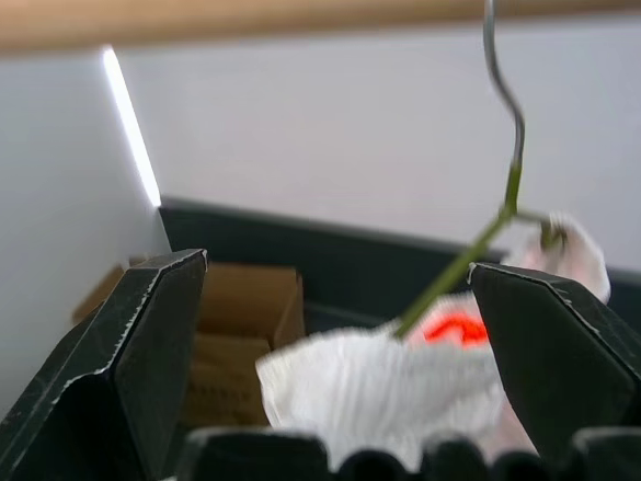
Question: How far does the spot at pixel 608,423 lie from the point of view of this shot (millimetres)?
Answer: Around 64 mm

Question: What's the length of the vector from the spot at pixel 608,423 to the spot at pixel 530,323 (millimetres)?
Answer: Around 22 mm

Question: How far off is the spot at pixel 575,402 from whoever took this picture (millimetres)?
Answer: Around 71 mm

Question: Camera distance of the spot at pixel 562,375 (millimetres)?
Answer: Around 74 mm

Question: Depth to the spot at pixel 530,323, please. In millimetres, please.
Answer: Around 83 mm

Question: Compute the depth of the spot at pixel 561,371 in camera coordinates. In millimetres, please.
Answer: Around 74 mm

